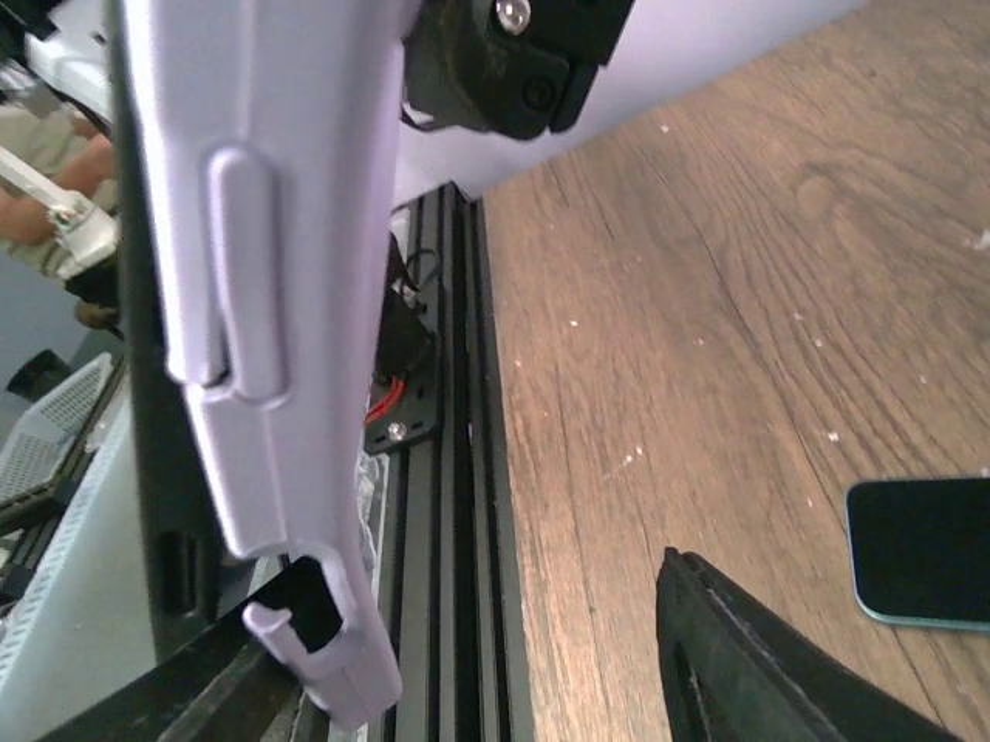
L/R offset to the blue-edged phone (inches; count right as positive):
+7.7
